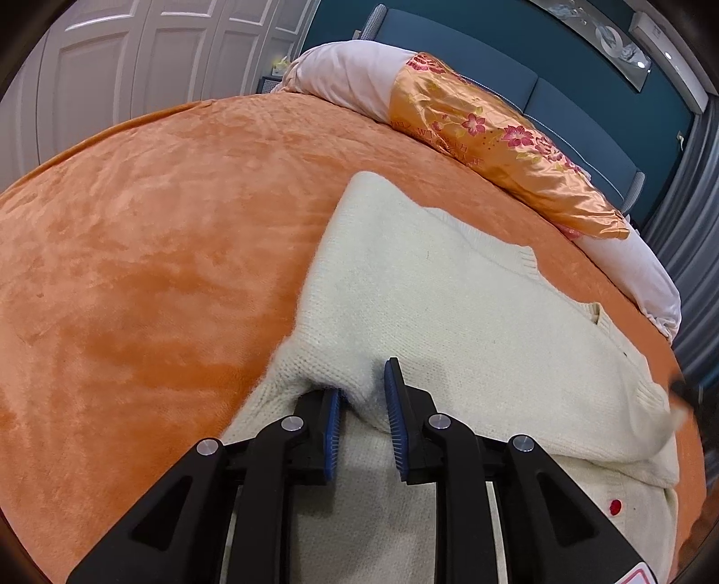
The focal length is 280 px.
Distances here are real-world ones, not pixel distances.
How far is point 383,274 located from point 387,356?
1.99 inches

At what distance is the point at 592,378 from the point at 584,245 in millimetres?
627

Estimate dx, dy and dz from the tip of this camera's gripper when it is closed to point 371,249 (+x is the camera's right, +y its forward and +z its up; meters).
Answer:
(0.006, 0.033, 0.066)

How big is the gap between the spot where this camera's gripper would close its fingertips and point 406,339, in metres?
0.029

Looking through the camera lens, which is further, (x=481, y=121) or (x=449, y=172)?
(x=481, y=121)

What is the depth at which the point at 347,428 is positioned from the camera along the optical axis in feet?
0.337

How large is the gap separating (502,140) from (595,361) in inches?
23.71

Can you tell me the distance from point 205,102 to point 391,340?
0.528 metres

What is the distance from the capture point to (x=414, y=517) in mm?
85

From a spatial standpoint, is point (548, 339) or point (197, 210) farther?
point (548, 339)

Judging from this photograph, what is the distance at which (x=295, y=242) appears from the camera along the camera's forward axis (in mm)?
175

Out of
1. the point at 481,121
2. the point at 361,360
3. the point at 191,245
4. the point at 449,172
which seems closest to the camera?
the point at 361,360

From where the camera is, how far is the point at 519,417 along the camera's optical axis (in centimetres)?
12.7

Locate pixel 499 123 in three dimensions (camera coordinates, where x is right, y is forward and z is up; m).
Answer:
(0.350, 0.534, 0.451)

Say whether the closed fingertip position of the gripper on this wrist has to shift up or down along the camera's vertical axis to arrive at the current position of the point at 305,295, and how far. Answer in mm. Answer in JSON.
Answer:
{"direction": "up", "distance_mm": 38}

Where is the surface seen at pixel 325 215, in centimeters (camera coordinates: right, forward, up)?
(-2.8, 21.0, 6.7)

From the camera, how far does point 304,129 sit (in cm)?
37.0

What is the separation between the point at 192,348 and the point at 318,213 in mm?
143

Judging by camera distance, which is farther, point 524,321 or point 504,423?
point 524,321

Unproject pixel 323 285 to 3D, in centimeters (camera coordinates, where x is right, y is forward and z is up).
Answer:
(-1.8, 12.9, 0.8)

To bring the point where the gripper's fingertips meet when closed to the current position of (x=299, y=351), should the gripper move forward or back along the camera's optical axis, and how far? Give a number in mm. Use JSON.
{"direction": "back", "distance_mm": 28}

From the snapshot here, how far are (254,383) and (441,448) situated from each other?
0.077m

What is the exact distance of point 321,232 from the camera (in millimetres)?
193

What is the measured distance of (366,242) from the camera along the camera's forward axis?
0.539 ft

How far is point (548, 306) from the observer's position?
0.706 feet

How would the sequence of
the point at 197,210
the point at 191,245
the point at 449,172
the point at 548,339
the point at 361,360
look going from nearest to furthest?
the point at 361,360
the point at 191,245
the point at 197,210
the point at 548,339
the point at 449,172

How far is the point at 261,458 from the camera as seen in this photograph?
6.1 centimetres
